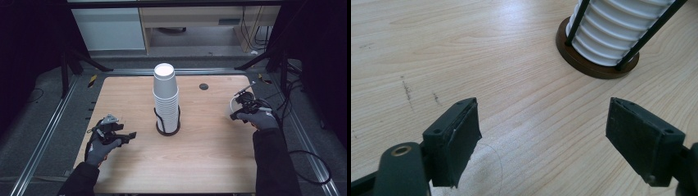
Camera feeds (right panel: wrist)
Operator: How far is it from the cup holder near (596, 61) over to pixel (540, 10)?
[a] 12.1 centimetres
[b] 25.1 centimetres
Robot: a
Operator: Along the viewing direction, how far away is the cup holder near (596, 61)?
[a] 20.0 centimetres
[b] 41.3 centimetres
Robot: a
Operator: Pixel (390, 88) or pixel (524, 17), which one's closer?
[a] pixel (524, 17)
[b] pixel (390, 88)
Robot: b
